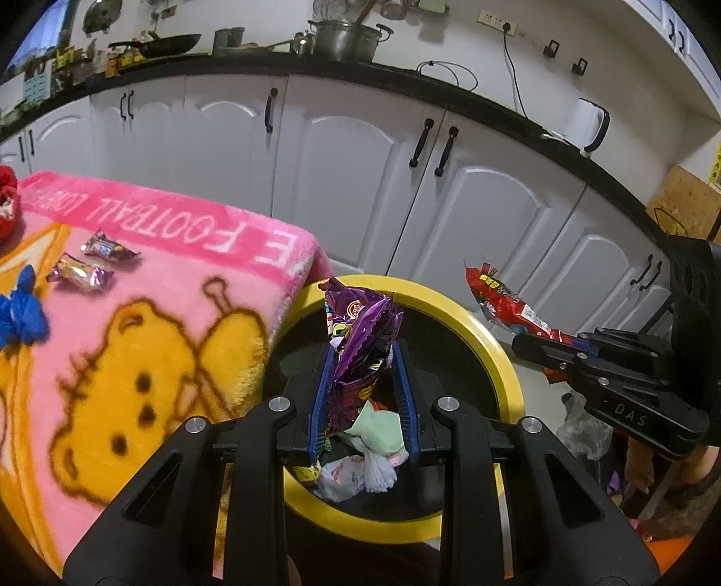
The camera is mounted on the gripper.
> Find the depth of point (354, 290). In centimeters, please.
13.3
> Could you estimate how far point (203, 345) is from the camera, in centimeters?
15.8
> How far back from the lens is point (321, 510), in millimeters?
139
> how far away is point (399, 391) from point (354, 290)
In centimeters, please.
5.7
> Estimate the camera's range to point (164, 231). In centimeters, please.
22.5
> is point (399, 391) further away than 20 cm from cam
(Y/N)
N
